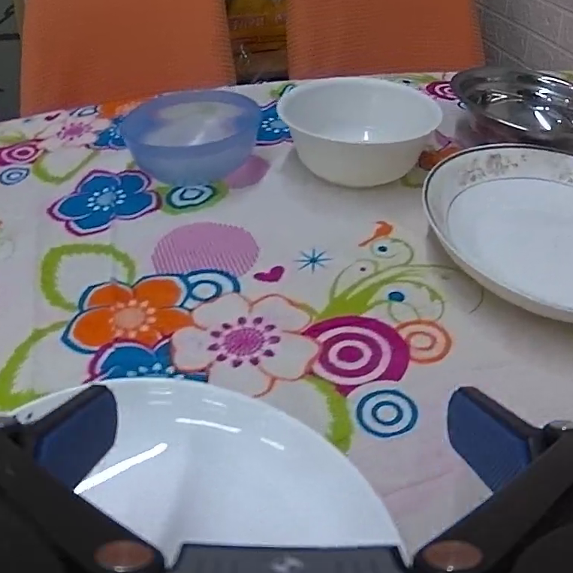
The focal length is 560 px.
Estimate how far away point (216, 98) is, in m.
0.42
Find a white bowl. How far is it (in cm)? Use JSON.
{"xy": [363, 122], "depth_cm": 42.7}
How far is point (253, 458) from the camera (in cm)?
19.4
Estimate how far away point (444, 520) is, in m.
0.20
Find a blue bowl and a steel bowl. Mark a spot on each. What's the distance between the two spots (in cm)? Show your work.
Blue bowl: pixel (184, 125), depth ≈ 42.0 cm
Steel bowl: pixel (509, 104), depth ≈ 44.6 cm
Offset across the image ≈ 27.2 cm
Depth offset = 44.6 - 42.0 = 2.6 cm
Straight-line distance = sqrt(offset across the image^2 + depth offset^2) = sqrt(27.2^2 + 2.6^2) = 27.3 cm
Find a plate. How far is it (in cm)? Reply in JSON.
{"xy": [564, 236], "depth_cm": 34.0}
